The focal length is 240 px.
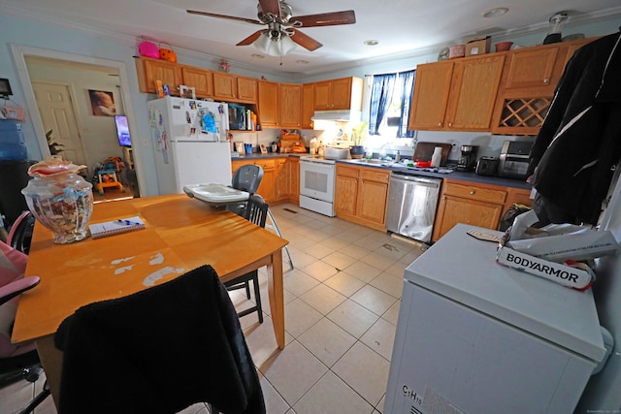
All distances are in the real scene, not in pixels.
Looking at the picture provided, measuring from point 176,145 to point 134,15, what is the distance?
1.33m

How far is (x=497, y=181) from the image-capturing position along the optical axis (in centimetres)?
239

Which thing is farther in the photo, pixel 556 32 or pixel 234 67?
pixel 234 67

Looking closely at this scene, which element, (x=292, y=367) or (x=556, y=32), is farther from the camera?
(x=556, y=32)

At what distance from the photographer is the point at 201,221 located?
1530 millimetres

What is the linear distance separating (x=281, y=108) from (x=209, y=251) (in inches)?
156

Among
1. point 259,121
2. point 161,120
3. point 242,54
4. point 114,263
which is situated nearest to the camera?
point 114,263

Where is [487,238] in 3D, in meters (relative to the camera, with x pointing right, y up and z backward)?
(0.77, -0.14, -1.05)

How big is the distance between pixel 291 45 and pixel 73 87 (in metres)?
5.38

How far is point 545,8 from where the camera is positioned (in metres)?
2.10

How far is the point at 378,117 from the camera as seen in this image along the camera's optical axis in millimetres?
3848

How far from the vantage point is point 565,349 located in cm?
59

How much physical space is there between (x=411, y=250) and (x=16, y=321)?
3056 millimetres

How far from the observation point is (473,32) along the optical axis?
2.68 metres

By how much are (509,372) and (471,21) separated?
310 centimetres

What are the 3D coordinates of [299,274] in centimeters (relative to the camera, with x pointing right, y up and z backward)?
(-11, -67, -237)

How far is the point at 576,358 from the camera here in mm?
580

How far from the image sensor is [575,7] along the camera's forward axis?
2074 mm

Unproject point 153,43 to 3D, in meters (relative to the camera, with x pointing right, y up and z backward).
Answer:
(-2.09, 2.19, -3.20)

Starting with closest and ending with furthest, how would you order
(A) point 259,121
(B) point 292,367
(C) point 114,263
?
(C) point 114,263 < (B) point 292,367 < (A) point 259,121

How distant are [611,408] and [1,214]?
4.34 meters

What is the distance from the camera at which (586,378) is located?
572 mm

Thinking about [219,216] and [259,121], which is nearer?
[219,216]
